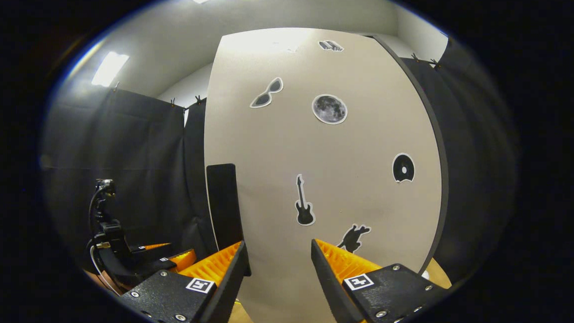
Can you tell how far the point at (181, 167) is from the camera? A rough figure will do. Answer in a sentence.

The camera's distance to the point at (181, 167) comes out to 76 cm.

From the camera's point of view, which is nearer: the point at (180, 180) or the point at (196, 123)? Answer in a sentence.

Of the two, the point at (180, 180) and the point at (196, 123), the one nearest the camera is the point at (180, 180).

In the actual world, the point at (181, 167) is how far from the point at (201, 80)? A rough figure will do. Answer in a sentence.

A straight line from the point at (181, 167) to the point at (201, 80) would be 142 cm long.

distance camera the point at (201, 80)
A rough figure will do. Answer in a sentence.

The image puts the point at (201, 80) at a depth of 148 cm.

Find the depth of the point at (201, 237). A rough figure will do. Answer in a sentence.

The point at (201, 237) lies at roughly 68 cm from the camera.

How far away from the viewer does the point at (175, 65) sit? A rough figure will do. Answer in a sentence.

The z-distance from the camera to the point at (175, 65) is 131 cm.

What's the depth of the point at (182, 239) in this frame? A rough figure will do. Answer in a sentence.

The z-distance from the camera to the point at (182, 239) is 66 cm.

